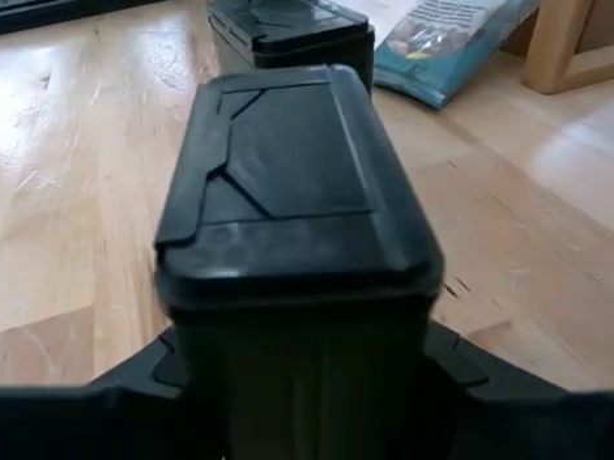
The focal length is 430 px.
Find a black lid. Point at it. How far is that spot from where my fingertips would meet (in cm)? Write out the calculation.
Where the fingertips would meet: pixel (298, 308), depth ≈ 10.9 cm
Black lid: pixel (294, 222), depth ≈ 5.5 cm
Forward = object depth - fingertip depth = 5.5 - 10.9 = -5.4 cm
Right of the fingertips ≈ -0.6 cm
Down from the fingertips ≈ -2.0 cm
Straight-line distance = √(forward² + right² + down²) = √((-5.4)² + (-0.6)² + (-2.0)²) = 5.8 cm
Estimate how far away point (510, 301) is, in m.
0.136
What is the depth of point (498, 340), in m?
0.126
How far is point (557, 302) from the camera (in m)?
0.133
